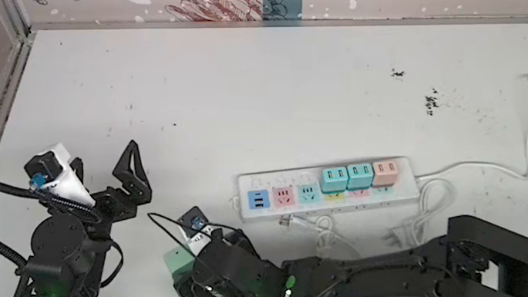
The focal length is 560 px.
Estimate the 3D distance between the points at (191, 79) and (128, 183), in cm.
43.5
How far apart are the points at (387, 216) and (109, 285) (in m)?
0.46
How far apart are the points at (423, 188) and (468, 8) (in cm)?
48.4
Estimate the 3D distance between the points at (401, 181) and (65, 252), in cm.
57.3
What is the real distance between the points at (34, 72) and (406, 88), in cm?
76.7
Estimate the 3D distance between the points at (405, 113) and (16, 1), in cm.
85.8
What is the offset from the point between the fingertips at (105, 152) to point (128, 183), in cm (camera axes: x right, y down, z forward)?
5.1, 2.8, -8.1
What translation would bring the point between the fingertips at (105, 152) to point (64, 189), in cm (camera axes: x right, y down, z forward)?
-2.5, 3.2, -10.0
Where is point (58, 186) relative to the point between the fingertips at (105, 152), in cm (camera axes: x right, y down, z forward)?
-2.5, 2.4, -12.2
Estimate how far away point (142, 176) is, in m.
0.77
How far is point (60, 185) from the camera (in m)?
0.69
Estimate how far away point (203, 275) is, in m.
0.66
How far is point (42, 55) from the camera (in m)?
1.21
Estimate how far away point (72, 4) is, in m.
1.24
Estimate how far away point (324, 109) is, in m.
1.09
